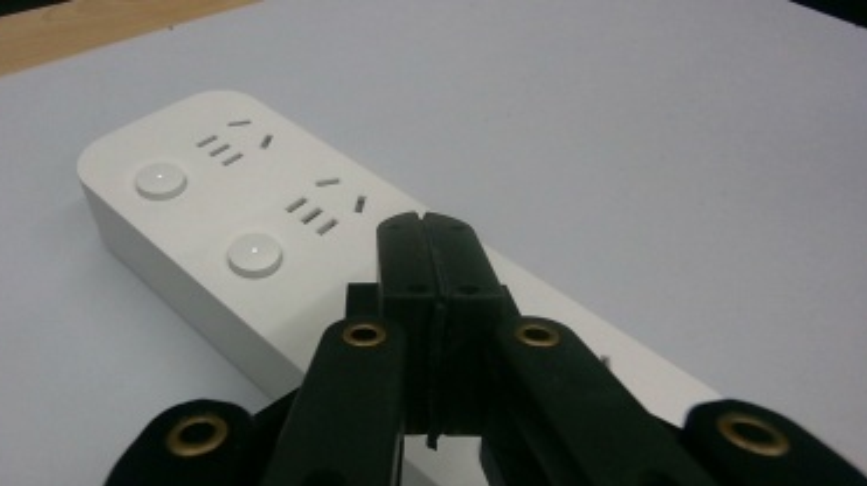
To fit around the round button seen at x=253, y=251, the fingers should spread 0.015 m.
Seen from the camera, the round button seen at x=253, y=251 lies at a depth of 0.142 m.
From the lens, the power strip seen at x=239, y=211 is about 0.154 m away.
